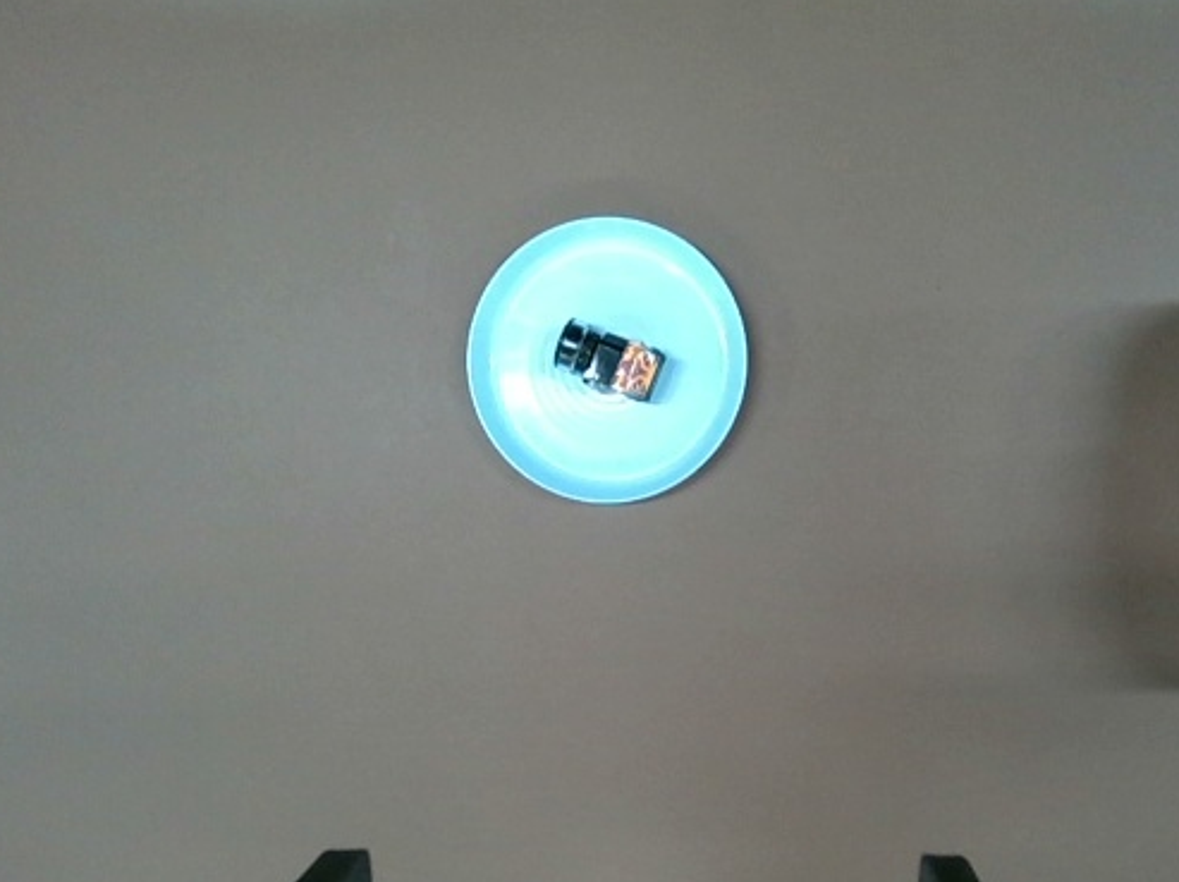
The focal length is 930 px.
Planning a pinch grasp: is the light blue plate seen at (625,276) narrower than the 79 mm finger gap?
no
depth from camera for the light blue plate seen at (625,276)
0.613 m
